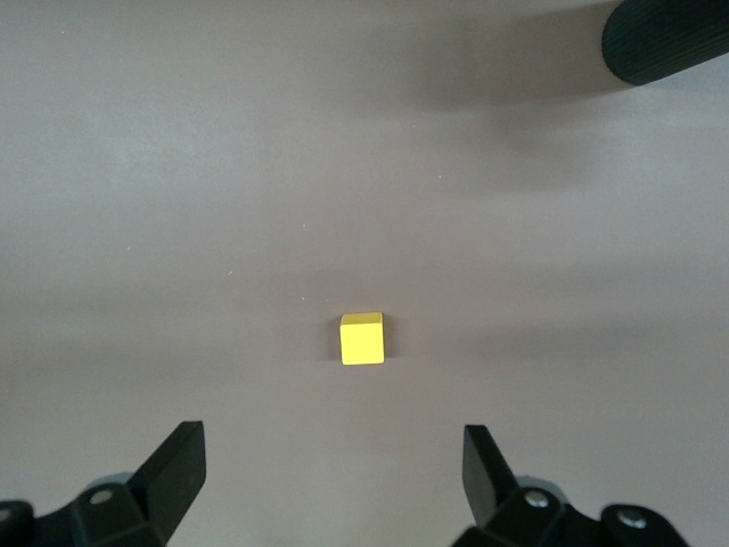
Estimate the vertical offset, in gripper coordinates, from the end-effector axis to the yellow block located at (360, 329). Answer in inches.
down: 1.6 inches
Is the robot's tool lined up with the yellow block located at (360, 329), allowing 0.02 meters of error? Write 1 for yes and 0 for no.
0
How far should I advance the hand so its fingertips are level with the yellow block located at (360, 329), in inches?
13.2 inches
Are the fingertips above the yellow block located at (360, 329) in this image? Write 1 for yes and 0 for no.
0
